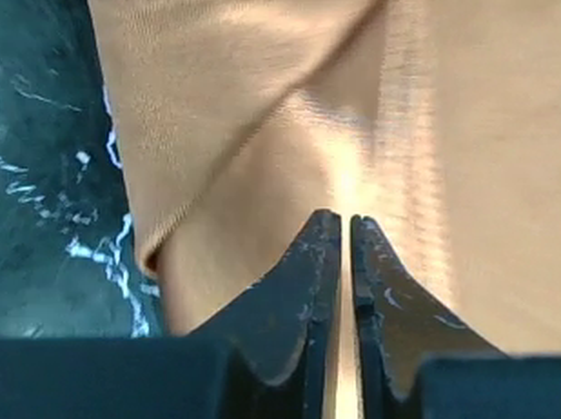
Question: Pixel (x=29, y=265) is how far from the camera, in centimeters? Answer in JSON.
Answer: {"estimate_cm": 16.0}

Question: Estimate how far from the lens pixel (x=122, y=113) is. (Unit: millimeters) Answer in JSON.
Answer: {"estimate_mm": 151}

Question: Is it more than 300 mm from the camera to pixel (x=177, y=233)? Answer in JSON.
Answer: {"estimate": false}

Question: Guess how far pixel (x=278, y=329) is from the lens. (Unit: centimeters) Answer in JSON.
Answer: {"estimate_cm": 8.9}

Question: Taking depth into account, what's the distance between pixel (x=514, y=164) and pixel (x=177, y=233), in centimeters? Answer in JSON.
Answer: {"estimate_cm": 8.7}

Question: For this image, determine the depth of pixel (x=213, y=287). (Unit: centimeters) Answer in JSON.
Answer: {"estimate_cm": 16.9}

